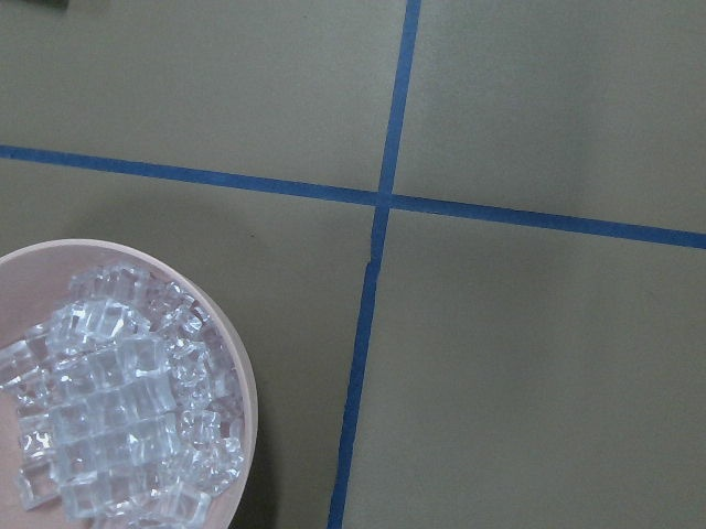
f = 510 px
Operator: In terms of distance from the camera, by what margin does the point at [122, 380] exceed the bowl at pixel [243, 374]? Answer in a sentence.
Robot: The distance from the camera to the point at [122, 380] exceeds that to the bowl at pixel [243, 374] by 4.5 cm.
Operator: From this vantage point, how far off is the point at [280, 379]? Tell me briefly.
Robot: The depth of the point at [280, 379] is 35.8 cm.
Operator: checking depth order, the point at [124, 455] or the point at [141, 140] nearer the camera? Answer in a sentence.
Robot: Between the point at [124, 455] and the point at [141, 140], the one more in the foreground is the point at [124, 455].
